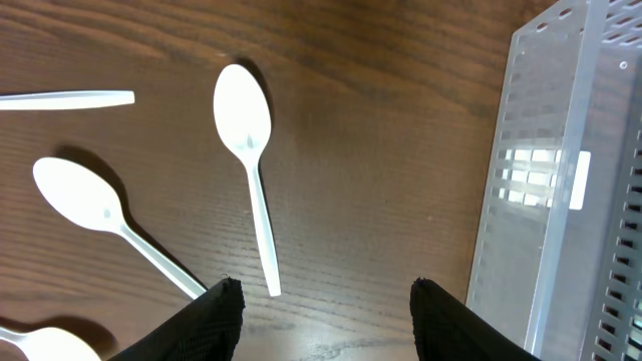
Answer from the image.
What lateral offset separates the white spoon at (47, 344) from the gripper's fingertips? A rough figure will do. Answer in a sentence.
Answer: Taken left-right from the claw, the white spoon at (47, 344) is located 8 in left.
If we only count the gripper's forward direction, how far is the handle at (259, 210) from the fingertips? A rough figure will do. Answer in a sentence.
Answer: Projected onto the approach axis, the distance from the fingertips to the handle at (259, 210) comes to 5 in.
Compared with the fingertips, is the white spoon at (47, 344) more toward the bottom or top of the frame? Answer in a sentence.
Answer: The white spoon at (47, 344) is closer to the bottom edge than the fingertips.
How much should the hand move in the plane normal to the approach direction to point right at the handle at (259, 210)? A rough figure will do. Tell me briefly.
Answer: Go 2 in left and 2 in down.
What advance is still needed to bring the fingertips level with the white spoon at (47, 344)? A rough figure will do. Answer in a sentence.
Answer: Along the tool axis, the white spoon at (47, 344) sits beyond the tool tip by 4 in.
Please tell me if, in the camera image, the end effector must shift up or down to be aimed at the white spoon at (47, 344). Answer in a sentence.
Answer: To point straight at the white spoon at (47, 344), the robot's hand shifts in its camera picture down.
